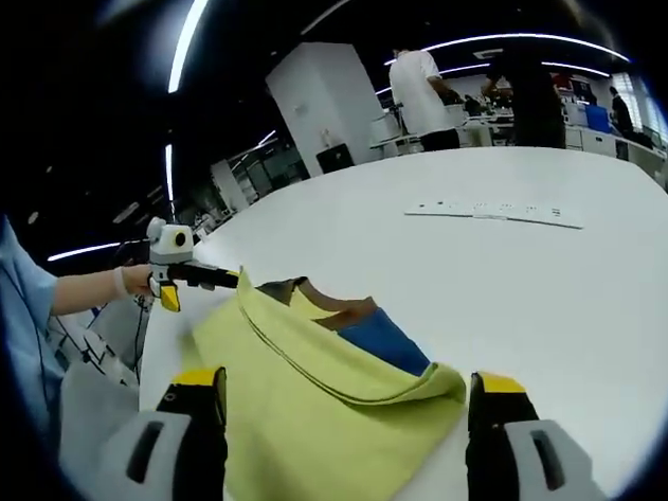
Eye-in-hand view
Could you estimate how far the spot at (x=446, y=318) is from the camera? That's 6.4 inches.
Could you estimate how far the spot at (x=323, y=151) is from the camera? That's 98.7 inches.
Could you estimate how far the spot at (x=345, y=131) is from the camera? That's 95.8 inches.
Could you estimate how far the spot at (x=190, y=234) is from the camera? That's 12.7 inches.
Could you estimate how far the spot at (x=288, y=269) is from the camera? That's 14.5 inches.
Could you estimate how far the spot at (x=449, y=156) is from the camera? That's 26.2 inches.
